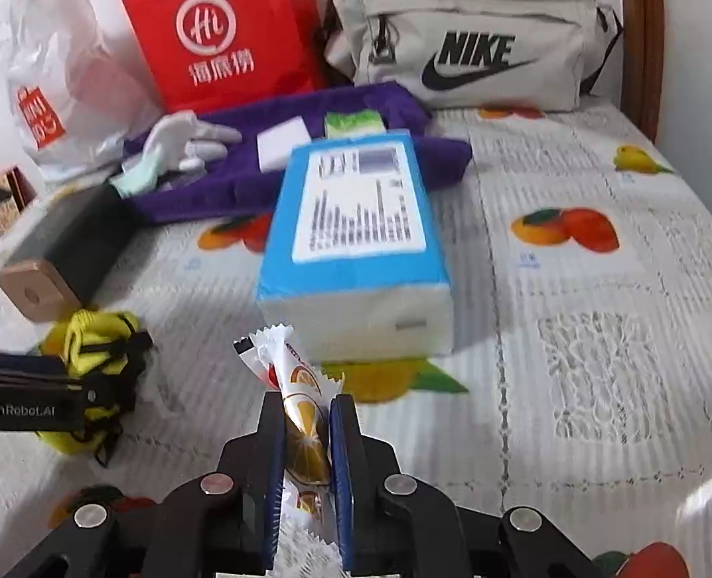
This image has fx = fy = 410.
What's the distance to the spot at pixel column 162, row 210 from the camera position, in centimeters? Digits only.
33.5

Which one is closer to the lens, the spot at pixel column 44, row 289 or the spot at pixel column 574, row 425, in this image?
spot at pixel column 574, row 425

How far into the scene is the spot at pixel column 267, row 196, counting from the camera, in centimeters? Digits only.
32.2

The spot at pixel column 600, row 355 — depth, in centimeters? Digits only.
19.0

